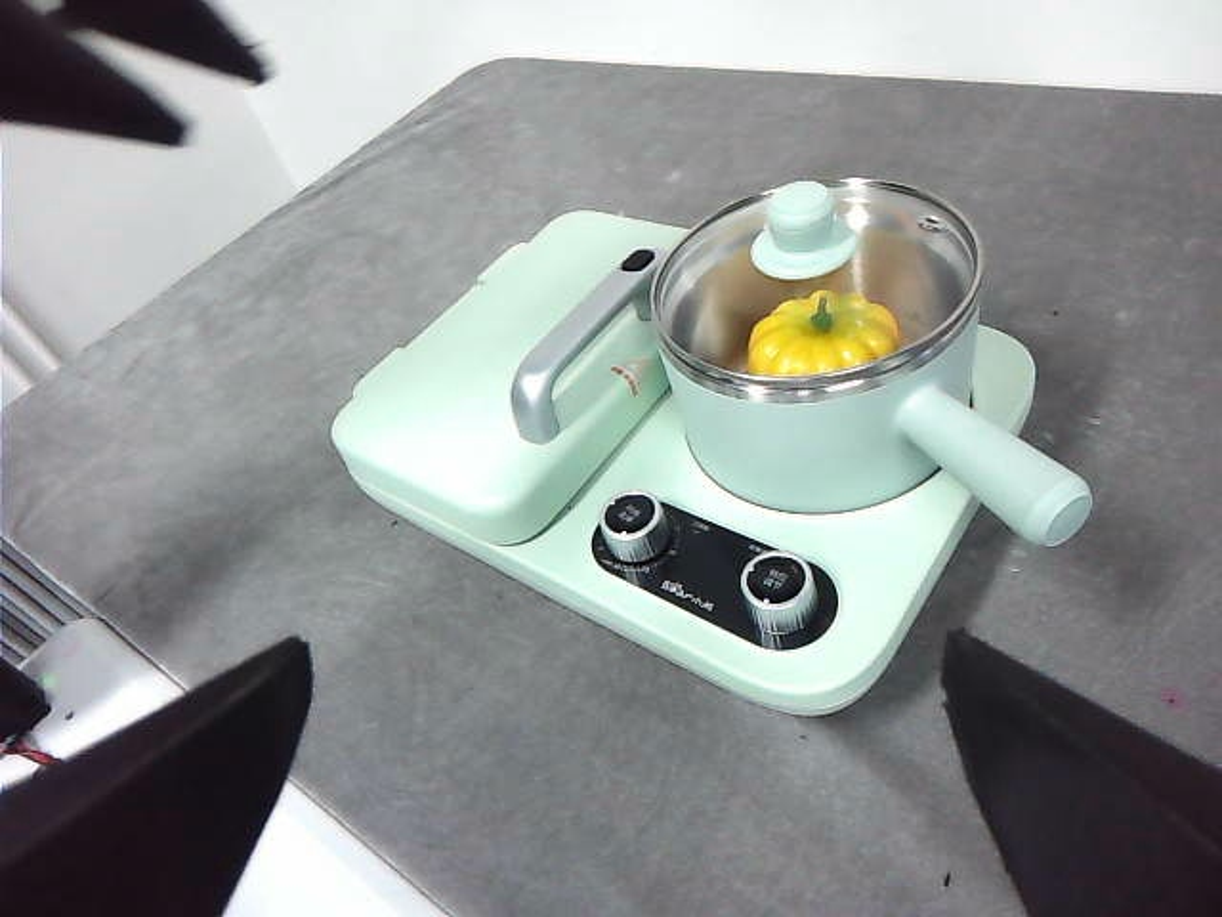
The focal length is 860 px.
Operator: If something struck the pumpkin on its right as seen in the photo, would the pumpkin move toward the middle or the edge of the frame? Answer in JSON.
Robot: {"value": "the middle"}
Operator: After flipping this image so left swaps with right, is the lid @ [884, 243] on the left or right? Answer in JSON.
Robot: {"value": "left"}
Operator: If a hand at the photo's centre retreats from the pumpkin, does it go left or right? Answer in JSON.
Robot: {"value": "left"}
Operator: In photo terms, if a rope tied to the lid is pulled rightwards, does the lid move away from the centre or toward the centre? Answer in JSON.
Robot: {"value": "away from the centre"}
